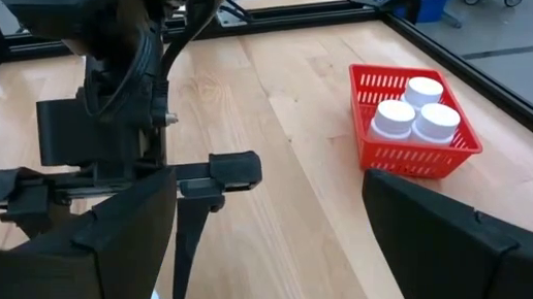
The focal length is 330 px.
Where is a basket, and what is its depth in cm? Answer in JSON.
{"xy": [412, 159], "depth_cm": 33.8}
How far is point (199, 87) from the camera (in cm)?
50.5
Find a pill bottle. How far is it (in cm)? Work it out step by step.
Pixel: (424, 92)
Edges: (409, 80), (431, 102)
Span in the image = sqrt((431 - 409)^2 + (102 - 80)^2) = 31 px
Actual span: about 3.5 cm
Depth = focal length * actual span / span in the image = 330 * 3.5 / 31 = 37.3 cm
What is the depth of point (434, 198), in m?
0.080
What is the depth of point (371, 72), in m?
0.433
